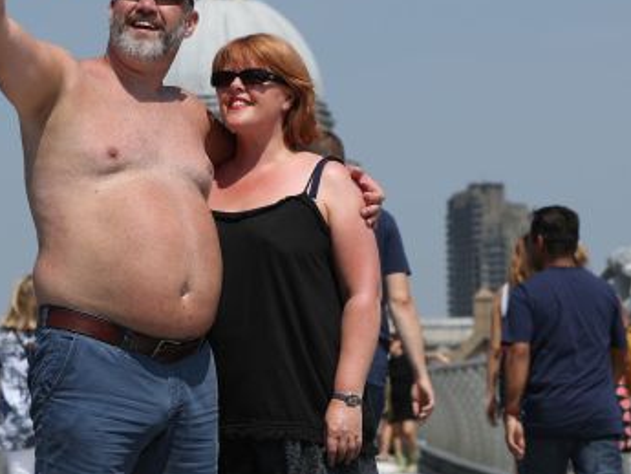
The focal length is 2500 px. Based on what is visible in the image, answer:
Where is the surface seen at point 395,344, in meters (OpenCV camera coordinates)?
(0.25, 0.34, 7.85)

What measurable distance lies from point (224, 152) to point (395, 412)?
2436 millimetres

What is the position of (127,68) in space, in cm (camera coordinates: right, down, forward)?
(-40, -35, 527)

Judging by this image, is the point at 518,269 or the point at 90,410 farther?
the point at 518,269

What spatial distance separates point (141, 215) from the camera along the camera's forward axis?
513 centimetres

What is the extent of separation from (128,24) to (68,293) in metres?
0.59

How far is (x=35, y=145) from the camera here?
5.19m

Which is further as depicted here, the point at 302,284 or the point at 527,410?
the point at 527,410

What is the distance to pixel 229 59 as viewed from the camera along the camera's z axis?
5.60 m

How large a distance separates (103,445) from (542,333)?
4.84 meters

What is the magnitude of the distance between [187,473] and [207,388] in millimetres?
186

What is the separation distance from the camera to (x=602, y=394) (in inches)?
382

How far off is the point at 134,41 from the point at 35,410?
802 millimetres

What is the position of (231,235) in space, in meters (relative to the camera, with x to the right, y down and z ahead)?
(-0.18, 0.00, 5.44)

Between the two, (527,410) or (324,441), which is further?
(527,410)

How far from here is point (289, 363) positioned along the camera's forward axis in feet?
17.7

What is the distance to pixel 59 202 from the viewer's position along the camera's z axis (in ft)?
16.9

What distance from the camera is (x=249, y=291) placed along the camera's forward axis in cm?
540

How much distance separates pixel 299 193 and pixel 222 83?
299 mm

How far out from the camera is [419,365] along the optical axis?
21.4ft

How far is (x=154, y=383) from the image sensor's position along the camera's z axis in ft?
16.8
